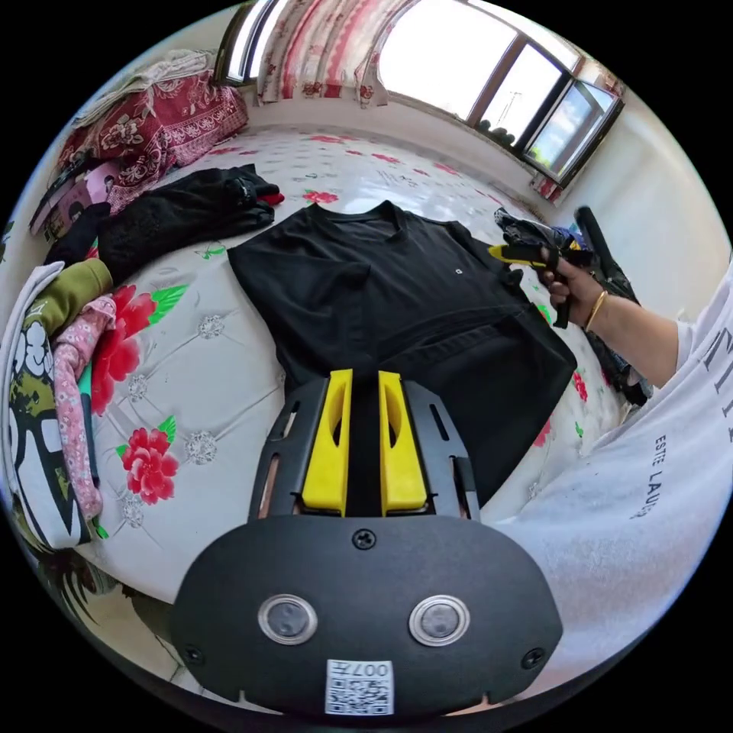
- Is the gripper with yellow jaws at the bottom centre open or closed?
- Slightly open
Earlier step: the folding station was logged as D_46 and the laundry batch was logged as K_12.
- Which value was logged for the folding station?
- D_46
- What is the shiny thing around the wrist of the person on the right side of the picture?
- A gold-coloured bracelet
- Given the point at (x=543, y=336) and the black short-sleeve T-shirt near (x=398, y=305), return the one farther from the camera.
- The point at (x=543, y=336).
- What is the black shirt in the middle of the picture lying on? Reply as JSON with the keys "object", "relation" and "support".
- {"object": "black shirt", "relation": "on", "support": "bed with a floral cover"}
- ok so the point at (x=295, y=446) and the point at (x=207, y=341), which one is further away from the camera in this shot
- The point at (x=207, y=341).
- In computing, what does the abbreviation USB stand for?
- Universal Serial Bus
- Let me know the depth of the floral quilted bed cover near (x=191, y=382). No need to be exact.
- 0.19 m.
